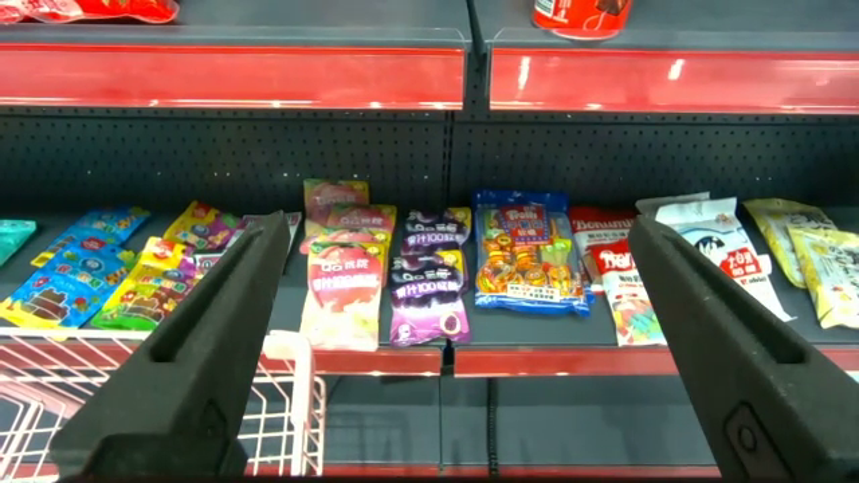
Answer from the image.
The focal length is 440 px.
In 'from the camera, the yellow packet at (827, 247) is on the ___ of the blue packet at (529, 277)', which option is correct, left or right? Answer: Right
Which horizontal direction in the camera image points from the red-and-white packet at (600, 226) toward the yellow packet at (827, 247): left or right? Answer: Right
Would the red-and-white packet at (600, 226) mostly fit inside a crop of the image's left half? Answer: No
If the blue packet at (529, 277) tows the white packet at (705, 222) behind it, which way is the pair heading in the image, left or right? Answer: Left
